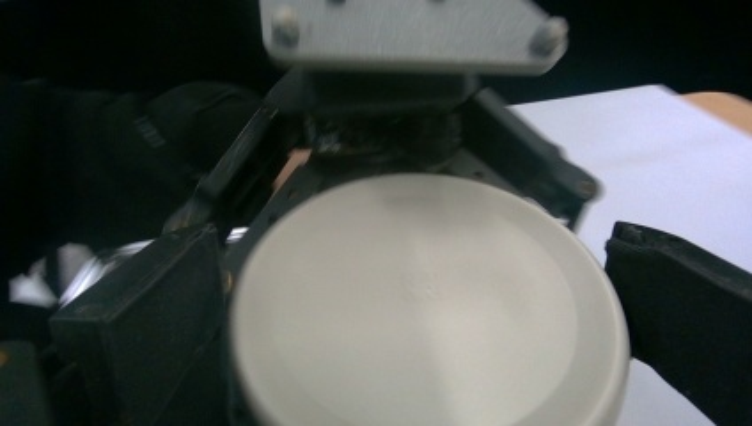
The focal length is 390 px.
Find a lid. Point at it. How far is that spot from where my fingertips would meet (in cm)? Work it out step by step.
Where the fingertips would meet: pixel (405, 235), depth ≈ 11.2 cm
Lid: pixel (426, 309), depth ≈ 7.2 cm
Forward = object depth - fingertip depth = 7.2 - 11.2 = -4.0 cm
Right of the fingertips ≈ 0.1 cm
Down from the fingertips ≈ 1.2 cm
Straight-line distance = √(forward² + right² + down²) = √((-4.0)² + 0.1² + 1.2²) = 4.2 cm
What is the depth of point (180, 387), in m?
0.067
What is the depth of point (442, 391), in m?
0.062
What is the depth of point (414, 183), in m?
0.092
